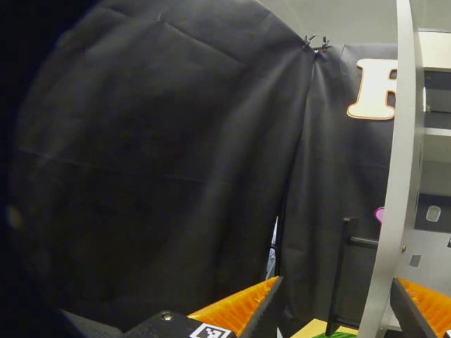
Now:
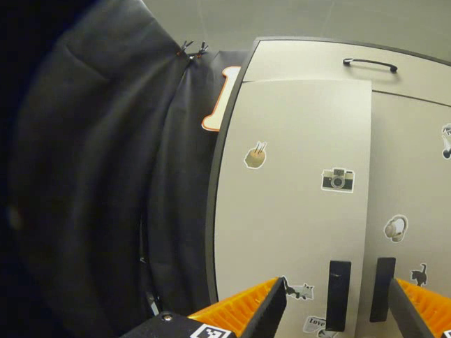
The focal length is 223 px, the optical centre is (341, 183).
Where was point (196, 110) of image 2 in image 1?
[335, 100]
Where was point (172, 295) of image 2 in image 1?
[300, 281]
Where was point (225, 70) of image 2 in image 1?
[358, 62]
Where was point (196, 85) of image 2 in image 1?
[329, 77]
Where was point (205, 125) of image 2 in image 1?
[351, 113]
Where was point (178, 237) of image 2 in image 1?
[319, 222]
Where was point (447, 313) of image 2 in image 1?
on the gripper
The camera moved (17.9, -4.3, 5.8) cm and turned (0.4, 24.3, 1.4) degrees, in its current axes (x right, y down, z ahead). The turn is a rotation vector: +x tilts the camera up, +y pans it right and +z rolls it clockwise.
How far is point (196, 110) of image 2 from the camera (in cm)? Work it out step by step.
Same point in image 1: (335, 100)
Lens distortion: too large to triangulate
Depth ≈ 65.3 cm
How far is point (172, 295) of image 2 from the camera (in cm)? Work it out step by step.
Same point in image 1: (300, 281)
Lens distortion: too large to triangulate
Depth ≈ 51.5 cm
